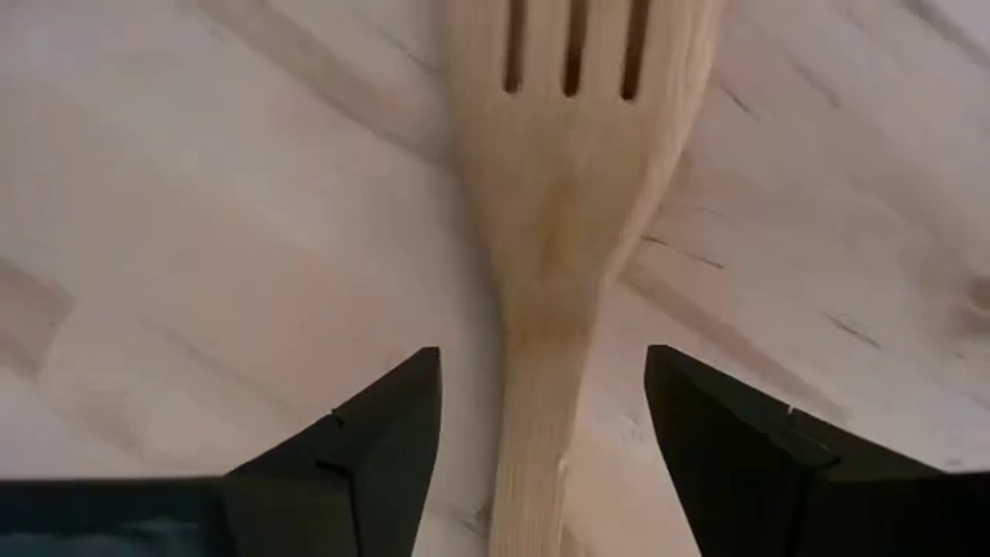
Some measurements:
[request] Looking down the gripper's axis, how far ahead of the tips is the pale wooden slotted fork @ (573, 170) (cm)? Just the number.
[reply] 2.0
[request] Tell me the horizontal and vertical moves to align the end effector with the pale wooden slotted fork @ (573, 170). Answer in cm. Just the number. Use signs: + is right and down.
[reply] 0.5, -3.9
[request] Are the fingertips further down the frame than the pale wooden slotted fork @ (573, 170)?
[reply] yes
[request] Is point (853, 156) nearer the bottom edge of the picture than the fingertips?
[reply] no
